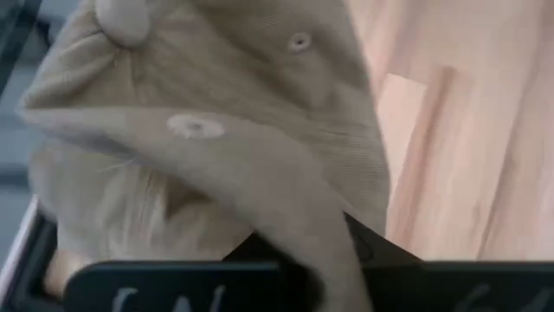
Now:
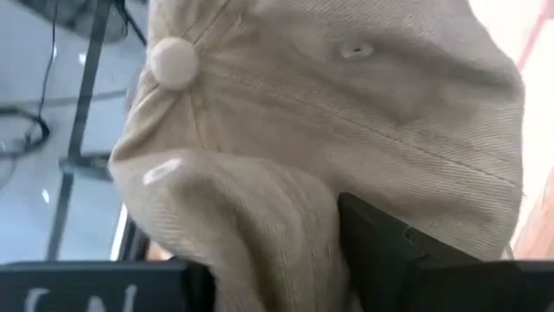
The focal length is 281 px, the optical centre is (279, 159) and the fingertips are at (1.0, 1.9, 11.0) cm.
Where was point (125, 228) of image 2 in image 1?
[25, 233]
